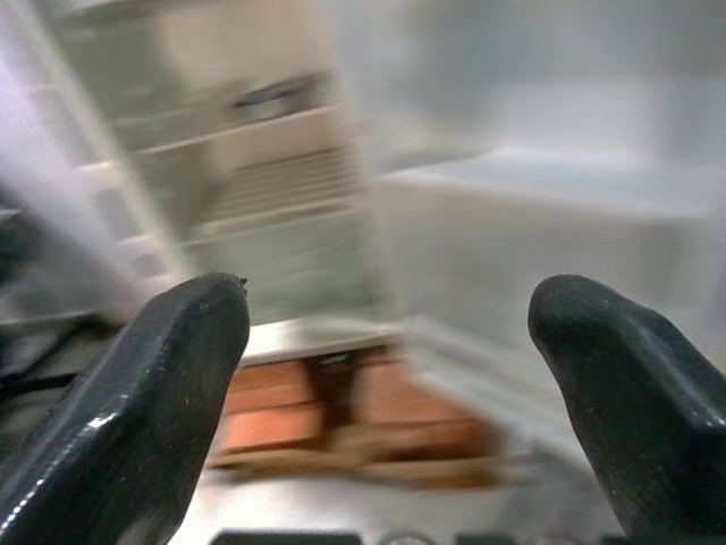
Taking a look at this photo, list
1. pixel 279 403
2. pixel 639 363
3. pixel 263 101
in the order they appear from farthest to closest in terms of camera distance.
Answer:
pixel 279 403 > pixel 263 101 > pixel 639 363

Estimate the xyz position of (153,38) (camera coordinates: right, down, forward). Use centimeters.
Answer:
(-37.2, -41.4, 80.5)

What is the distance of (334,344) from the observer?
851 millimetres

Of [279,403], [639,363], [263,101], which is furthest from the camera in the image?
[279,403]

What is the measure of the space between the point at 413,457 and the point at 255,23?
0.851 m

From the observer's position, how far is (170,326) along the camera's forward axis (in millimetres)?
69

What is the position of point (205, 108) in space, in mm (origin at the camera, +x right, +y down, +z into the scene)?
(-249, -257, 718)

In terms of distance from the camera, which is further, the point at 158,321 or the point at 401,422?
the point at 401,422

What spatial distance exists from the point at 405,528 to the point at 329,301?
428 mm

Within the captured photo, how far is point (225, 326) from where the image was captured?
89 millimetres

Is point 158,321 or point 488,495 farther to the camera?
point 488,495

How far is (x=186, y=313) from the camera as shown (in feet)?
0.237

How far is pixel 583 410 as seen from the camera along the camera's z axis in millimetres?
85

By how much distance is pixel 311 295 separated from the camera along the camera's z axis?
2.925 ft

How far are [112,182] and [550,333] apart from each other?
0.713 m

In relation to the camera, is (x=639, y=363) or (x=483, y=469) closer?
(x=639, y=363)

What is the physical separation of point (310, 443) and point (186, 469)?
0.890 metres

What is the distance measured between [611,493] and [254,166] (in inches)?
38.66

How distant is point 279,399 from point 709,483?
3.117 ft

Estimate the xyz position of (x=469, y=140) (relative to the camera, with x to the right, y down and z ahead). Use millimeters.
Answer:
(109, -140, 483)

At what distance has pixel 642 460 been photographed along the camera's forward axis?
0.069 meters

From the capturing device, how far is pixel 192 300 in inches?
3.01

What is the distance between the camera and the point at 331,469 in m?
0.887
